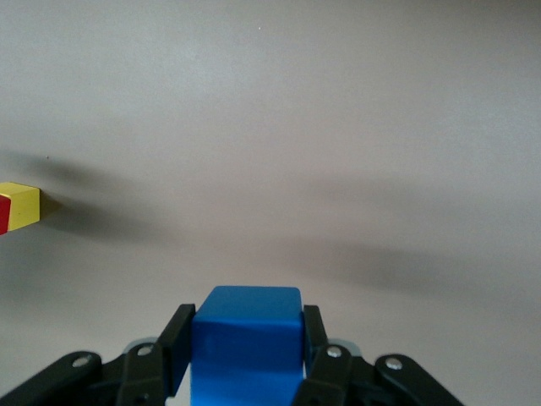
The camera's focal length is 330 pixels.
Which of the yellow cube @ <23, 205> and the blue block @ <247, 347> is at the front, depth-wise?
blue block
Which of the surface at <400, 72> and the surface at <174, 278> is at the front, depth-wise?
surface at <400, 72>
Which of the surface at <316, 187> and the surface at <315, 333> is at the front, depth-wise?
surface at <315, 333>
